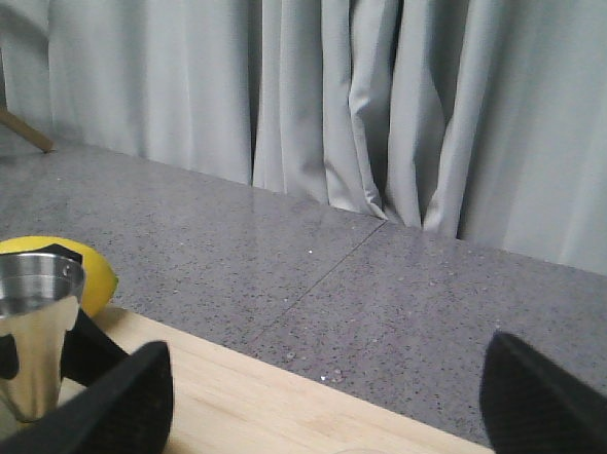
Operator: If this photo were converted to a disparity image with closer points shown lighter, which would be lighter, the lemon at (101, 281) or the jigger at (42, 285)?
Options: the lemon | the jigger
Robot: the jigger
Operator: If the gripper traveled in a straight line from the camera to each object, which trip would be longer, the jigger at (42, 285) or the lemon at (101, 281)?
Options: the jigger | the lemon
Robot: the lemon
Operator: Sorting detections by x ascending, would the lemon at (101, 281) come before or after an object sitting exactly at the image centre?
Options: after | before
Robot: before
